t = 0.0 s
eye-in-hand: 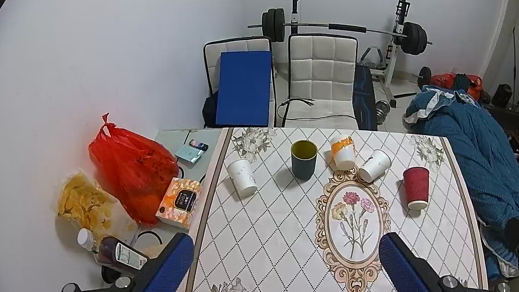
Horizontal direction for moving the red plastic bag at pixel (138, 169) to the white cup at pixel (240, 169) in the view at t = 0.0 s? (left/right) Right.
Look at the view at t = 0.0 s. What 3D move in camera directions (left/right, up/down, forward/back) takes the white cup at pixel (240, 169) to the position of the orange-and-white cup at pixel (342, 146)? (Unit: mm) Right: 291mm, up: 67mm, forward: 32mm.
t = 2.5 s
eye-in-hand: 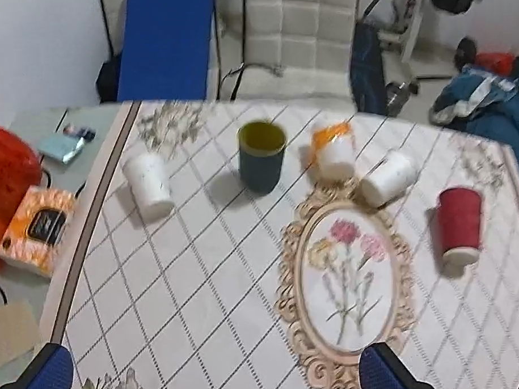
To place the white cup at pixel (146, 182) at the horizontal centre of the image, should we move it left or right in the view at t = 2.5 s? Right.
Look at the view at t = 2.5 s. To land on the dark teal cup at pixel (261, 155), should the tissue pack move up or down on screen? Up.
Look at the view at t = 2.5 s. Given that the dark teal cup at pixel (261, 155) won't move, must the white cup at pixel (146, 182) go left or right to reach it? Right.
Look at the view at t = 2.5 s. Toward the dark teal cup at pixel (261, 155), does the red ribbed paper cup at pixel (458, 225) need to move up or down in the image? Up.
